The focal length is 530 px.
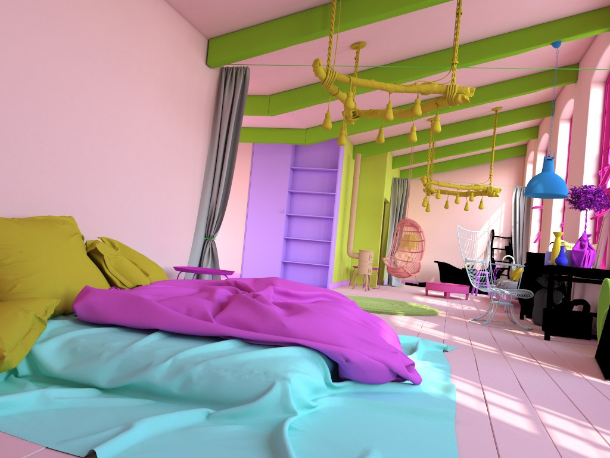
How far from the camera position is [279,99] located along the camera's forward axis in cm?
770

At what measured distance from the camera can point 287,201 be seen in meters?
10.6

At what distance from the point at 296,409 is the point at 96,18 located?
11.0 feet

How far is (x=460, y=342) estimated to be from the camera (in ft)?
16.3

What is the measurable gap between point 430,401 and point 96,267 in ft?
7.29

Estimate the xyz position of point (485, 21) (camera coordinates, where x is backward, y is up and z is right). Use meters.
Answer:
(-6.46, 2.61, 2.21)

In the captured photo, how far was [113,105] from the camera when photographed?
14.3 ft

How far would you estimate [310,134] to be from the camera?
381 inches

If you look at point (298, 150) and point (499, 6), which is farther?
point (298, 150)

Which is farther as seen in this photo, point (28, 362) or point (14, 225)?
point (14, 225)

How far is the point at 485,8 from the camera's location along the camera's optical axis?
613 cm

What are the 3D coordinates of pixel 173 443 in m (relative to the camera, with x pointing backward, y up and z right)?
(-1.91, -0.75, -0.48)

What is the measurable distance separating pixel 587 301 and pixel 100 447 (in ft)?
20.1

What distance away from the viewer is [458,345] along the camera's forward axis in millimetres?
4791

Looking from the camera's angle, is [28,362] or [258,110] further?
[258,110]

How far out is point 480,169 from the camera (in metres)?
14.8

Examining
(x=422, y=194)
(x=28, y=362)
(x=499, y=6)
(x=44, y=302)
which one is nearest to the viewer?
(x=28, y=362)

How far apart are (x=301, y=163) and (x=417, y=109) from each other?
563 cm

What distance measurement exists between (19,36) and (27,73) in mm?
230

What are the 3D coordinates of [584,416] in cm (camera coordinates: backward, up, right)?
(-280, -96, 148)

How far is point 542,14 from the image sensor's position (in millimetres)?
6516

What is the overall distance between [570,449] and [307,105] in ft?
20.3

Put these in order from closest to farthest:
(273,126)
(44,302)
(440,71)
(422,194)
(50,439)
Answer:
1. (50,439)
2. (44,302)
3. (440,71)
4. (273,126)
5. (422,194)
